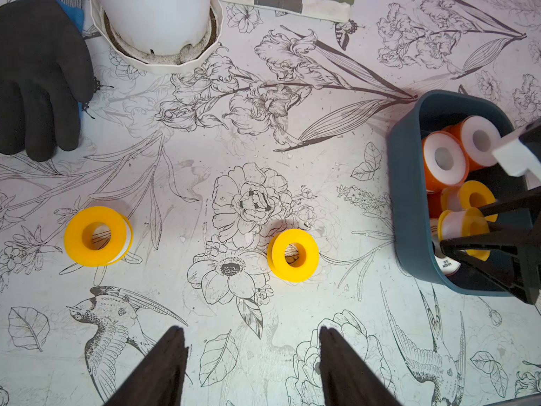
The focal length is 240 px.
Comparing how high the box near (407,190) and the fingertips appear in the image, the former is higher.
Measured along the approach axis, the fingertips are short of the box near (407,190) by 22.0 centimetres.
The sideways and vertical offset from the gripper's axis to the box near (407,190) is 19.9 centimetres to the right and 3.3 centimetres down.
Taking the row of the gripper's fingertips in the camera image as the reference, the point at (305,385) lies below it.
